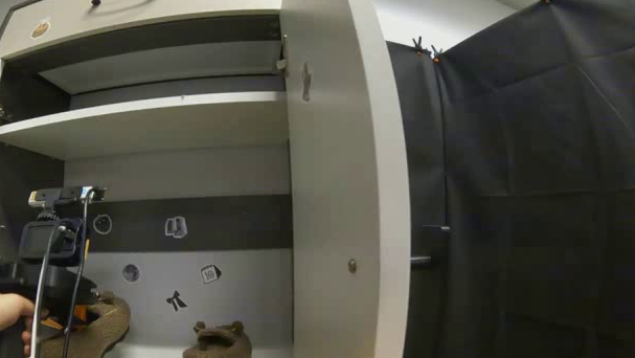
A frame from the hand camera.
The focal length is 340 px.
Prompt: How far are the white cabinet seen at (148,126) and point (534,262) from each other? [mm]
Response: 1009 mm.

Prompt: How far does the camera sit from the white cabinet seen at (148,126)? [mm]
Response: 466 mm.

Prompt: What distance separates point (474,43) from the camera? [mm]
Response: 1063 mm.

